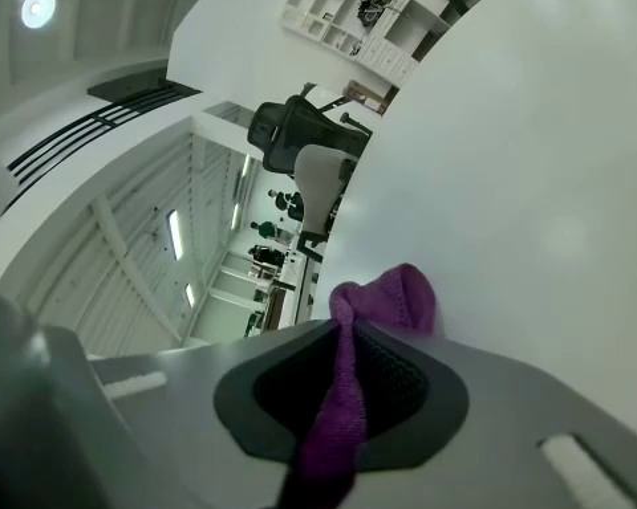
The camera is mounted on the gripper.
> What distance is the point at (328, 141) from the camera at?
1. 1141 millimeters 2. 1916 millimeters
1.
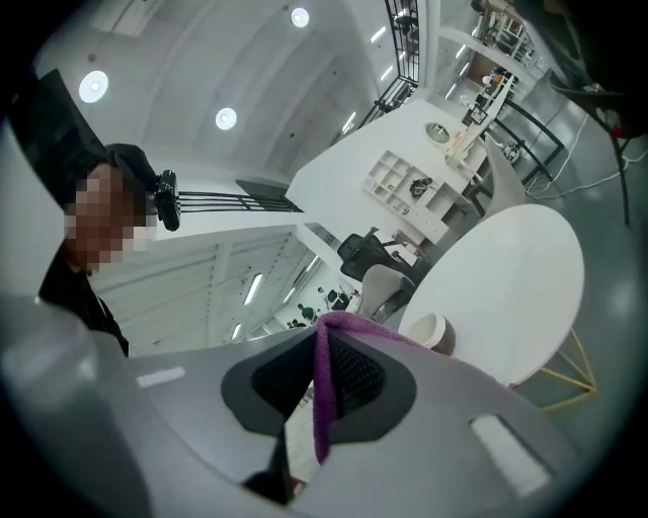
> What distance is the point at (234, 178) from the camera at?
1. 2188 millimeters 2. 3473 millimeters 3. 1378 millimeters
2.
